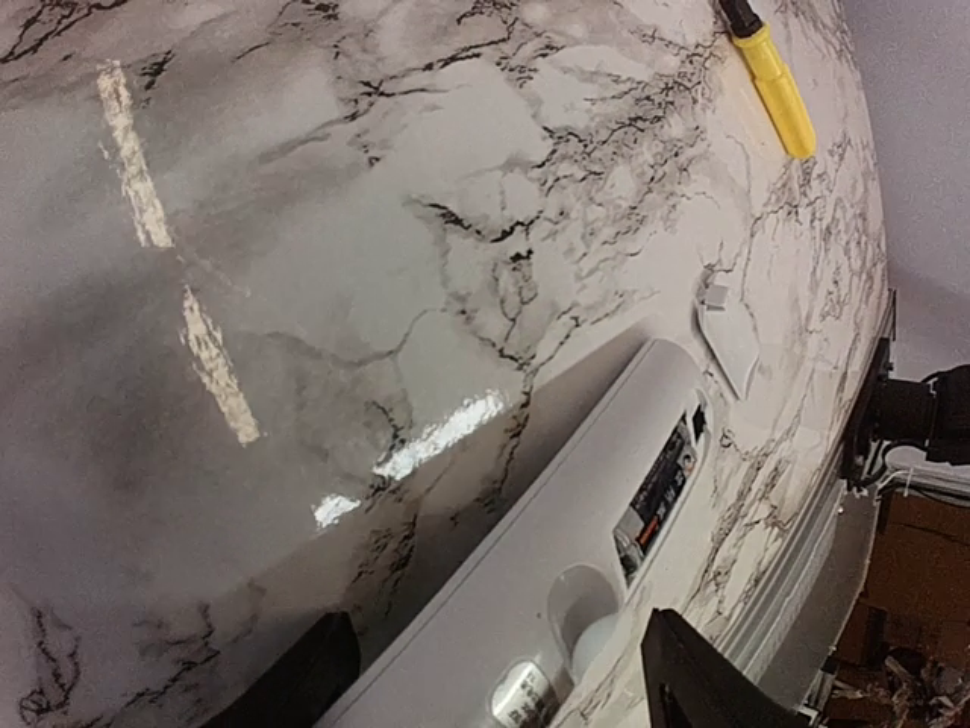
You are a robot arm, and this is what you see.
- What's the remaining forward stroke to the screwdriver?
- 6.4 inches
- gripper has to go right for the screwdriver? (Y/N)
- Y
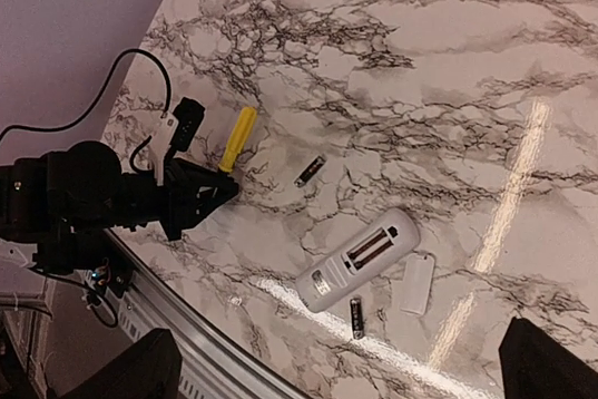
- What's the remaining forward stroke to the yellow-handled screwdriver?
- 14.2 inches
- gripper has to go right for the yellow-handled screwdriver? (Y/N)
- N
